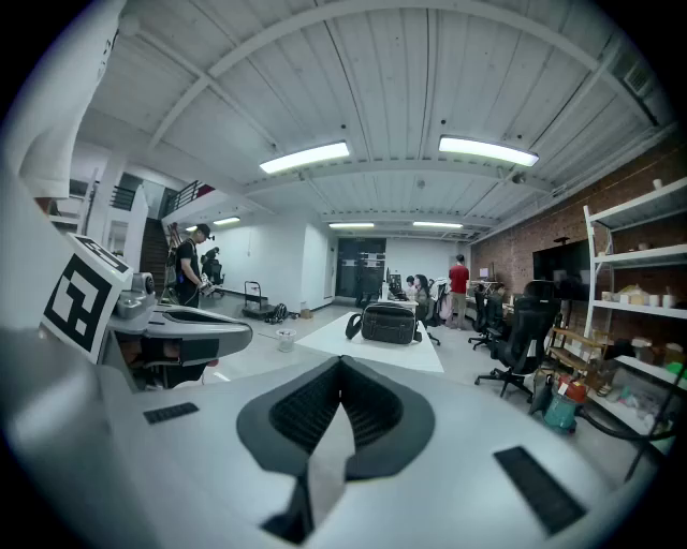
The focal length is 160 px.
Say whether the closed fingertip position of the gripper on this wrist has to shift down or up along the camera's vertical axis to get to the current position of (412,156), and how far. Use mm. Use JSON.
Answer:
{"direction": "up", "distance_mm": 1759}

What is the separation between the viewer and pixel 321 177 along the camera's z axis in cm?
225.3

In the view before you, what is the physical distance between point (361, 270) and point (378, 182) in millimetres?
2893

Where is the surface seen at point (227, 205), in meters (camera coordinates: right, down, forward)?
(-3.018, -1.900, 3.361)

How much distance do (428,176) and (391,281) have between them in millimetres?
1842

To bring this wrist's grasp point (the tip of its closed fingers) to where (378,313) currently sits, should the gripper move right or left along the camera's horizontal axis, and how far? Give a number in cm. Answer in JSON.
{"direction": "right", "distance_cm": 16.1}

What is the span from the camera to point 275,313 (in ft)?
9.972

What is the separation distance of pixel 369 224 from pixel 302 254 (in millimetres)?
1759

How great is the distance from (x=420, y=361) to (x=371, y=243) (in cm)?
472.6

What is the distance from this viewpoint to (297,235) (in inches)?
143.63

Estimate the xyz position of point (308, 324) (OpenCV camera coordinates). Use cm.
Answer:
(-74.2, 92.9, 318.6)

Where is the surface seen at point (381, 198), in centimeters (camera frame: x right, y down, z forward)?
(79.5, -173.8, 320.4)

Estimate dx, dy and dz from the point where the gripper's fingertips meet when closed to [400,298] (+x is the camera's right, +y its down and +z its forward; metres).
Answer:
(0.858, 0.242, 2.241)

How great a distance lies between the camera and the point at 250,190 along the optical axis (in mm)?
2634

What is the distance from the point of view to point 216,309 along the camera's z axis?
9.887 ft

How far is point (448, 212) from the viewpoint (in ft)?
10.801

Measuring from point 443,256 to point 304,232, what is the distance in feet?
13.291

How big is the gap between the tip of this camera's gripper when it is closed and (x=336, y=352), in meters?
0.549

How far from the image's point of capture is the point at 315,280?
165.12 inches

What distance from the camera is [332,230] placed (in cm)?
497.6

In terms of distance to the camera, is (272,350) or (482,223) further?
(482,223)

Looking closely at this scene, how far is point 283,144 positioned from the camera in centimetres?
170.7

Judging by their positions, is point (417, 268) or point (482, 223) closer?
point (482, 223)

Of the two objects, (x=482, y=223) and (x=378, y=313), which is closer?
(x=378, y=313)

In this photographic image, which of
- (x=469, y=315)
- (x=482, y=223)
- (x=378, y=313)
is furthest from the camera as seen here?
(x=469, y=315)

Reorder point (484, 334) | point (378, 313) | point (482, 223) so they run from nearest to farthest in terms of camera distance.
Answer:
point (378, 313) → point (484, 334) → point (482, 223)

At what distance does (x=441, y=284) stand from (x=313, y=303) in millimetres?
3099
